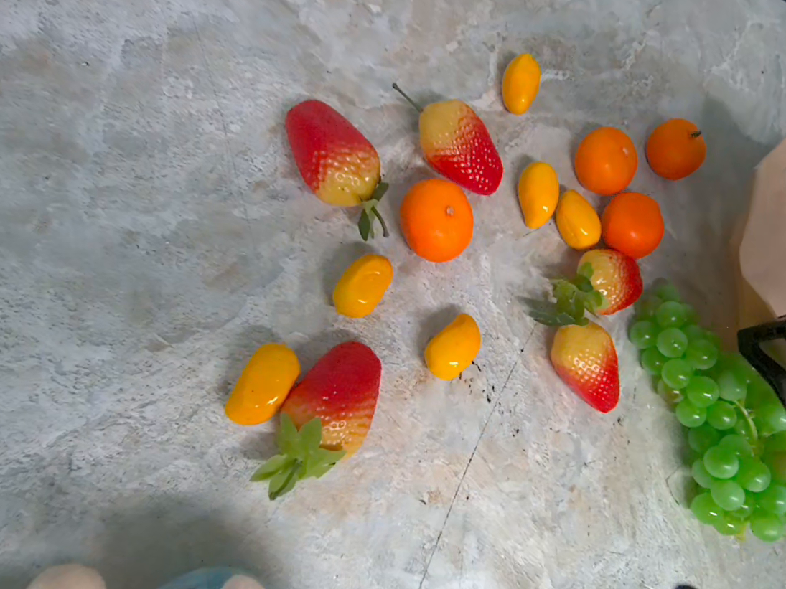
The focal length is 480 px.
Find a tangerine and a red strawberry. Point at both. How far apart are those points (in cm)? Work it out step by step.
Tangerine: at (435, 216), depth ~ 26.1 cm
Red strawberry: at (454, 138), depth ~ 27.6 cm
Offset in the image plane ~ 4.7 cm
Depth offset = 27.6 - 26.1 = 1.5 cm
Total distance = sqrt(offset in the image plane**2 + depth offset**2) = sqrt(4.7**2 + 1.5**2) = 4.9 cm
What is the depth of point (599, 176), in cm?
32.9
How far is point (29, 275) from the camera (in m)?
0.210
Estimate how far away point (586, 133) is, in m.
0.358
